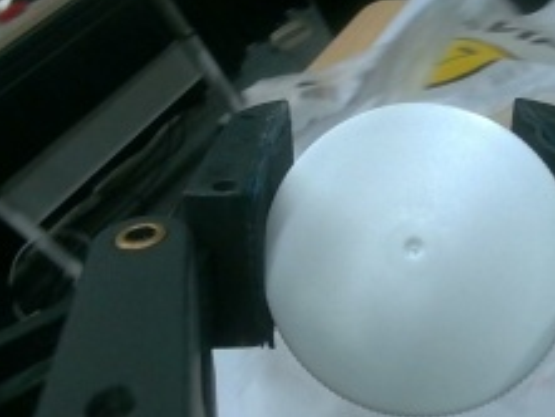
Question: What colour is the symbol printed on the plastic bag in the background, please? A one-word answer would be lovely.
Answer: Yellow

Question: Who's farther from the camera here, the round white plastic lid at x=418, y=257 or the surface at x=506, y=6?
Answer: The surface at x=506, y=6, I'd say.

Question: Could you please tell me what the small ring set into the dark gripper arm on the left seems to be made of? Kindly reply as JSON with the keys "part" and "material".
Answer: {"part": "small ring in the gripper arm", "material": "brass-like metal"}

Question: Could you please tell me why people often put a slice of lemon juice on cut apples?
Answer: The acid in lemon juice slows the browning of the cut apple.

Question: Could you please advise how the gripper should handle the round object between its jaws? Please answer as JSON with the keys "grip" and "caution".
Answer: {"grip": "close the jaws evenly on opposite sides of the rim", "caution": "use gentle pressure so it does not bend or slip out"}

